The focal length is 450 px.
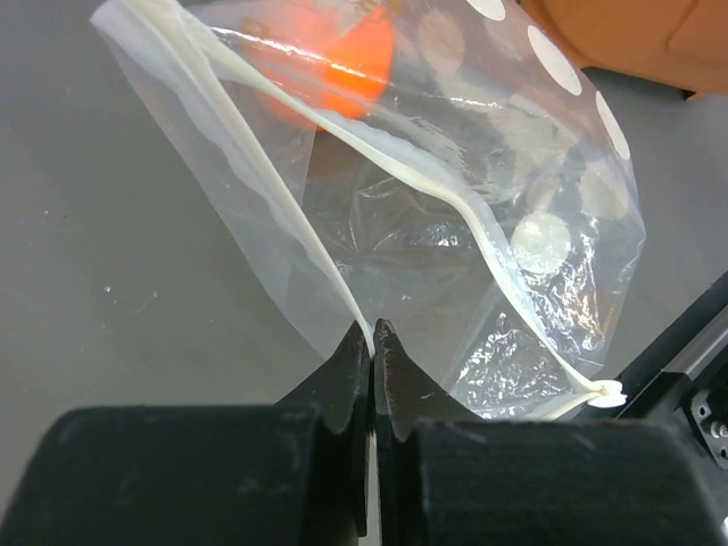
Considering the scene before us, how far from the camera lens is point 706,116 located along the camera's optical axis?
1.307 feet

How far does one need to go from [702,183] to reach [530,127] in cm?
26.9

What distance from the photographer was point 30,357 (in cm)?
20.2

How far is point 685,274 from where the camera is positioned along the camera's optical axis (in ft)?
1.222

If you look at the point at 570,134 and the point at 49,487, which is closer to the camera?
the point at 49,487

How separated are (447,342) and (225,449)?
0.219 metres

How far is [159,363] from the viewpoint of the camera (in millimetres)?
221

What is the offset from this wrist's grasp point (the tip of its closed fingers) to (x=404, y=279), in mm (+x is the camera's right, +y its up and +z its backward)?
(18, 16, -95)

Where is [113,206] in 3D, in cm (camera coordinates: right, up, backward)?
(-12.8, 3.3, -21.9)

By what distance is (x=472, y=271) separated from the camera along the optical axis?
0.241 metres

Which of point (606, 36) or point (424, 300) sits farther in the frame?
point (606, 36)

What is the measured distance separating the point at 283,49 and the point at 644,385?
35.3cm

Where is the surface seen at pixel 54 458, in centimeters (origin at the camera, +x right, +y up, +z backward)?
(-2.3, -1.4, -3.3)

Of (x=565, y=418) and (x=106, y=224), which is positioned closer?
(x=565, y=418)

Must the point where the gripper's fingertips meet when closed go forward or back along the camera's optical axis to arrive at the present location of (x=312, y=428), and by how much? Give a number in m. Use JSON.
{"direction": "back", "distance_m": 0.111}

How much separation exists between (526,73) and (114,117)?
0.690ft

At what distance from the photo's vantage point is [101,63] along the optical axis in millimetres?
222

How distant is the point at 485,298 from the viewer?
240 millimetres

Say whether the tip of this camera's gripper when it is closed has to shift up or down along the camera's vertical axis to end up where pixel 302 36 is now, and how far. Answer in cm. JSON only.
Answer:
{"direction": "up", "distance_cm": 12.6}

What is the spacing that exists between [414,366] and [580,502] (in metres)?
0.073

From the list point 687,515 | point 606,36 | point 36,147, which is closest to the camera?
point 687,515

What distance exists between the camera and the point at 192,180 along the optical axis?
0.234m

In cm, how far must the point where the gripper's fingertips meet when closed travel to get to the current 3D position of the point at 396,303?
9.6

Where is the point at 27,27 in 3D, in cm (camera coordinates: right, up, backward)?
(-16.4, 11.8, -21.2)

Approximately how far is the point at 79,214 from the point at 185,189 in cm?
5.1

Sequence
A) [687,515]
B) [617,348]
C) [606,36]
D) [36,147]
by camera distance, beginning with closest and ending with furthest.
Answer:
[687,515] → [36,147] → [606,36] → [617,348]

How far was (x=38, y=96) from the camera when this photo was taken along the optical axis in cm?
21.1
